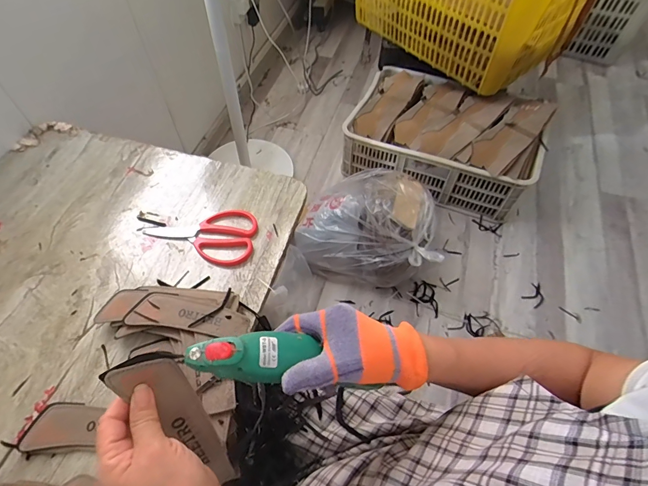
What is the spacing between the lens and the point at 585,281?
119.3 centimetres

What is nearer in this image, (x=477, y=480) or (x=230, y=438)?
(x=477, y=480)

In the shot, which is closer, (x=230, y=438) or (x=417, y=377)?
(x=417, y=377)

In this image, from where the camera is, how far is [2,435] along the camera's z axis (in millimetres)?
426

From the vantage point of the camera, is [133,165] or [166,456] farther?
[133,165]

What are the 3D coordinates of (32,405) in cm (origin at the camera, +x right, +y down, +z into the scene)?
(-37.1, 20.6, 44.7)

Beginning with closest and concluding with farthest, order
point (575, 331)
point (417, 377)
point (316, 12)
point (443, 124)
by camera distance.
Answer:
point (417, 377)
point (575, 331)
point (443, 124)
point (316, 12)

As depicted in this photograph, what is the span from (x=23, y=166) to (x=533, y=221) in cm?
141.2

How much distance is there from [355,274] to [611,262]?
80.6 centimetres

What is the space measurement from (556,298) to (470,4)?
885mm

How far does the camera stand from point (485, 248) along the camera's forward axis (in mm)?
1247

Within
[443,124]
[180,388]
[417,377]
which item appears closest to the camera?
[180,388]

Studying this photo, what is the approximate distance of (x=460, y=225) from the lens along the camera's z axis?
1.283m

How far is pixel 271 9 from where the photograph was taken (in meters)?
1.491

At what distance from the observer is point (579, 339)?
3.621 ft

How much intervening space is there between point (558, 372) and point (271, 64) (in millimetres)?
1930

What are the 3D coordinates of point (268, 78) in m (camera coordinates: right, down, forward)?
(-0.281, -0.815, 1.842)

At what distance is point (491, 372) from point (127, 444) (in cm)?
32.1

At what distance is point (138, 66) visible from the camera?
3.362 ft

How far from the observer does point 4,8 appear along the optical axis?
641mm

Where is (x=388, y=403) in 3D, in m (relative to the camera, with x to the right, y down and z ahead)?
(0.082, 0.209, 0.493)

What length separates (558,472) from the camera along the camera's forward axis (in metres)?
0.242

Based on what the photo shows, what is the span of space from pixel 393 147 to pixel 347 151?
0.621ft
